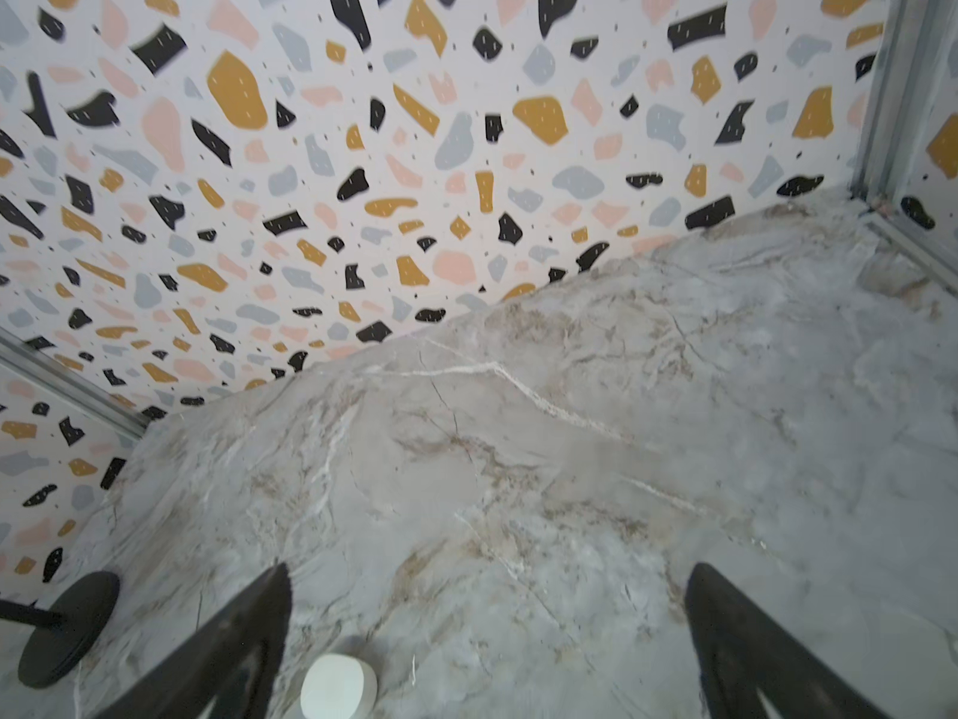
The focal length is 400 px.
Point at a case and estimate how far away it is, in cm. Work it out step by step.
Position in the image: (337, 688)
Edge pixels: (302, 685), (378, 685)
Apparent span = 378 − 302 = 76 px
True span ≈ 6.3 cm
Distance = focal length × true span ÷ apparent span = 400 × 6.3 ÷ 76 = 33.2 cm
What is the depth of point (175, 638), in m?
0.428
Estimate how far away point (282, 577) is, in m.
0.092
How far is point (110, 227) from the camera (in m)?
0.522
